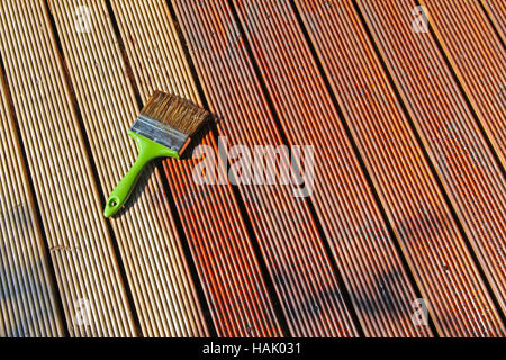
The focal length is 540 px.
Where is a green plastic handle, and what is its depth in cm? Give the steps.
Position in the image: (135, 172)
Edge pixels: (105, 216), (155, 143)
Size in pixels = √((155 − 105)² + (216 − 143)²) = 88 px
Physical size ≈ 15.4 cm
Depth = focal length × physical size / size in pixels = 540 × 15.4 / 88 = 94.5 cm
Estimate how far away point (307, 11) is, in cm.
102.3
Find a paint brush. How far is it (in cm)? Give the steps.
Position in the image: (157, 138)
Edge pixels: (104, 215), (186, 100)
Size in pixels = √((186 − 104)² + (215 − 100)²) = 141 px
Physical size ≈ 24.8 cm
Depth = focal length × physical size / size in pixels = 540 × 24.8 / 141 = 95.0 cm
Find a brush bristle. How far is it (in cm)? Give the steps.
Position in the image: (175, 113)
Edge pixels: (147, 102), (204, 122)
Size in pixels = √((204 − 147)² + (122 − 102)²) = 60 px
Physical size ≈ 10.5 cm
Depth = focal length × physical size / size in pixels = 540 × 10.5 / 60 = 94.5 cm
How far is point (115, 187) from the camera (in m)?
0.937
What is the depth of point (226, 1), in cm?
102.3
